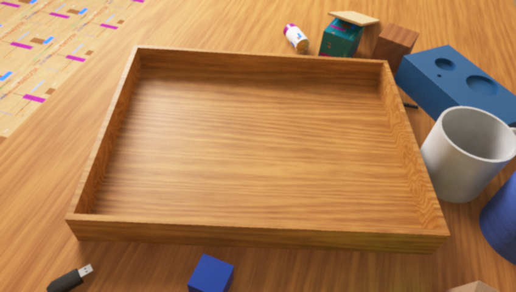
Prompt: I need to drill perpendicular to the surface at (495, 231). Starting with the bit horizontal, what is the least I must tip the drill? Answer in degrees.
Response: 2

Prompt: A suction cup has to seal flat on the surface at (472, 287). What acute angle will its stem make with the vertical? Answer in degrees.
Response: 90

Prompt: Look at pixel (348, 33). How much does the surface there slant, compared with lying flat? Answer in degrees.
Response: 0

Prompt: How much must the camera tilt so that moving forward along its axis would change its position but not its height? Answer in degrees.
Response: 49

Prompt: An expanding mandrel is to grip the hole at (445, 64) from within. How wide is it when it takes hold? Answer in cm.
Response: 3.1

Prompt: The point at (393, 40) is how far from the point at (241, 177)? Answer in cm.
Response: 33.8

